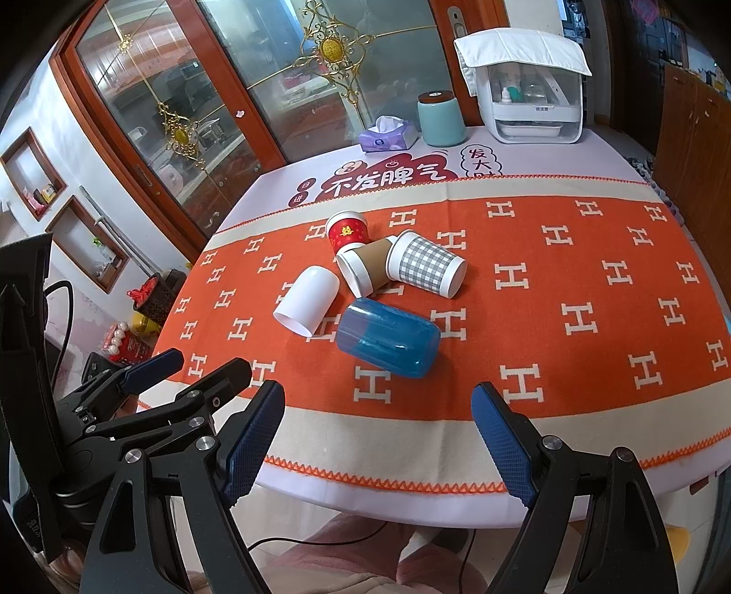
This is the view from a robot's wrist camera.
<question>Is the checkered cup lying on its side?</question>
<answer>Yes, the checkered cup is lying on its side.</answer>
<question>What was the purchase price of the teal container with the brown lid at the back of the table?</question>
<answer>The purchase price of the container cannot be determined from the photo.</answer>
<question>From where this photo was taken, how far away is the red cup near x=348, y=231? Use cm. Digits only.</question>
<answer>42.8</answer>
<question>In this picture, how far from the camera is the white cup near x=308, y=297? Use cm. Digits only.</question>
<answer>38.9</answer>
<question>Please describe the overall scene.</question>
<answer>The photo shows an indoor room with a table covered by an orange and beige cloth, on which several cups lie in a cluster. Black gripper arms with blue pads extend into the foreground, and a person's legs are partly visible below the table. Glass-paned doors with reddish-brown frames and gold ornaments stand in the background.</answer>
